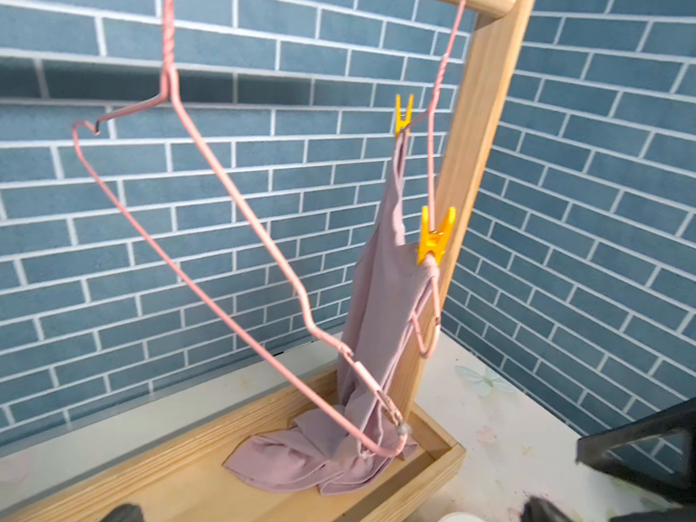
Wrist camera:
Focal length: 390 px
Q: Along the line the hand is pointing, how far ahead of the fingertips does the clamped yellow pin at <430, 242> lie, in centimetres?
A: 20.5 cm
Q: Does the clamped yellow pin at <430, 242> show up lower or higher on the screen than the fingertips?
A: higher
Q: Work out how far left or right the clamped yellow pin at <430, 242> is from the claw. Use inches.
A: right by 2.9 in
